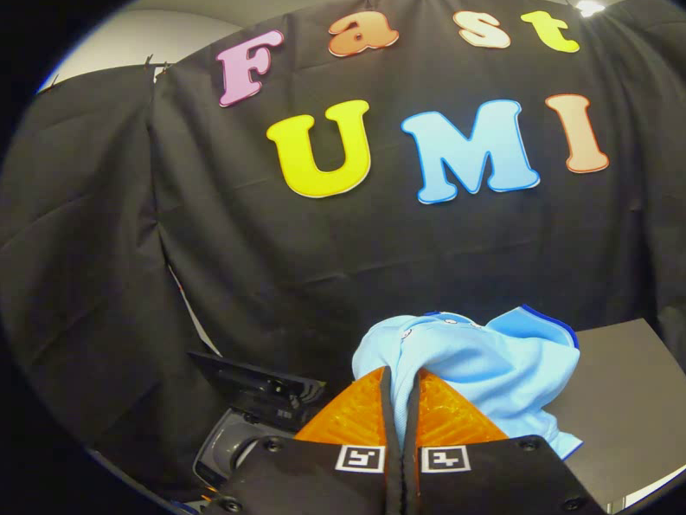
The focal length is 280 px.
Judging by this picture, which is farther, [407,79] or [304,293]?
[304,293]

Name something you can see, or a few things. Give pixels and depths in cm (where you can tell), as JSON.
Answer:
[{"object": "washing machine", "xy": [252, 421], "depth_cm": 54.8}, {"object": "light-blue garment", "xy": [477, 360]}]

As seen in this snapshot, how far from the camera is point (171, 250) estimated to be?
88.7 centimetres

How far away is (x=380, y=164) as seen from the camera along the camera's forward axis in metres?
0.807

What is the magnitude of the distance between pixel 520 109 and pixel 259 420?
3.877 feet

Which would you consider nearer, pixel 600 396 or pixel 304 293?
pixel 600 396

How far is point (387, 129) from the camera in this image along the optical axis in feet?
2.490

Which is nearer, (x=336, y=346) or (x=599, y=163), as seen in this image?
(x=599, y=163)

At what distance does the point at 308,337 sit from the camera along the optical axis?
0.998m

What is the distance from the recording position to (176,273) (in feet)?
2.955

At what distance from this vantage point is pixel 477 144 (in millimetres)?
685

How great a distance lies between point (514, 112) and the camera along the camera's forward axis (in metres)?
0.609

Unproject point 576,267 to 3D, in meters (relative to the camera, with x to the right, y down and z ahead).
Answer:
(0.747, 0.036, 0.690)

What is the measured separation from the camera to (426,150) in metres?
0.747

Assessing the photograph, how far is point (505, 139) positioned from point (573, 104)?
30.6cm

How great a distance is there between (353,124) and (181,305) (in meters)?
0.903

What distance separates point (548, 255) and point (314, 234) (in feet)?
2.488

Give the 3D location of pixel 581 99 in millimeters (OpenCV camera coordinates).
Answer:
(701, -592, 508)
